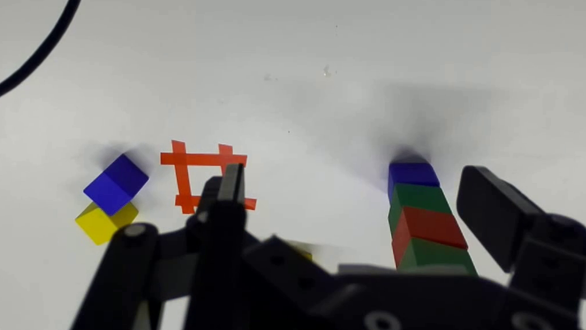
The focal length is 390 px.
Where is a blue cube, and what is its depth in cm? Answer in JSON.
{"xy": [113, 188], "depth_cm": 49.9}
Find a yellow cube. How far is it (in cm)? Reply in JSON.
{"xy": [101, 224], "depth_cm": 52.8}
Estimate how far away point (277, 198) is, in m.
0.529
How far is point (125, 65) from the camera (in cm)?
48.3
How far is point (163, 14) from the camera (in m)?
0.450
